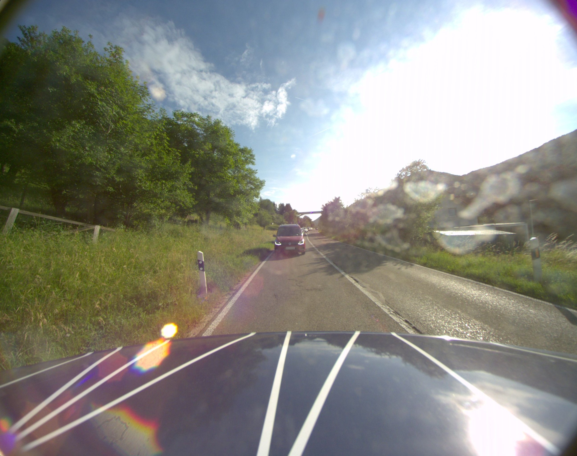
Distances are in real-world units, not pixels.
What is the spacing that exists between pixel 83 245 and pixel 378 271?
954cm

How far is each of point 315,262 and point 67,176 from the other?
10125 mm

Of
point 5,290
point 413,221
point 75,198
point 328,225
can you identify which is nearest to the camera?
point 5,290

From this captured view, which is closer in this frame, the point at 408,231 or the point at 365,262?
the point at 365,262

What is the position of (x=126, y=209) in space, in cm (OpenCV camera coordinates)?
(-725, -93, 900)

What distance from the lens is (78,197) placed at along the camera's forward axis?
7.39m

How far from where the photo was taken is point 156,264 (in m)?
6.28

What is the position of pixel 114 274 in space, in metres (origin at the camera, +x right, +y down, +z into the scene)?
(-4.35, 1.09, 5.02)

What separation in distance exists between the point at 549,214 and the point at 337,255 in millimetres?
32744

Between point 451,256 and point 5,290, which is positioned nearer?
point 5,290

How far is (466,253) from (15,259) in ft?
48.2

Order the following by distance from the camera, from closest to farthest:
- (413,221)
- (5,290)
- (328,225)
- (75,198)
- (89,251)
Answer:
(5,290) → (89,251) → (75,198) → (413,221) → (328,225)

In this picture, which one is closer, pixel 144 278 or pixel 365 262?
pixel 144 278

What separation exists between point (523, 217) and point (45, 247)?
46188 millimetres

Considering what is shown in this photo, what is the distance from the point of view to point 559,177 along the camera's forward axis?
2595cm

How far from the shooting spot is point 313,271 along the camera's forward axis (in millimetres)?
7658

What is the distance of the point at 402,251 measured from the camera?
10000mm

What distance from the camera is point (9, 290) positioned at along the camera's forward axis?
10.9ft

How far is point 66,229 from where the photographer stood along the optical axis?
710 centimetres

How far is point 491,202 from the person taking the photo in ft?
112

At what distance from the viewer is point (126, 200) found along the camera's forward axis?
9002 mm

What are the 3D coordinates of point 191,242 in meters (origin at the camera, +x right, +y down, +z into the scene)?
(-5.38, 0.65, 11.07)

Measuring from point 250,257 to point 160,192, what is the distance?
5203 millimetres
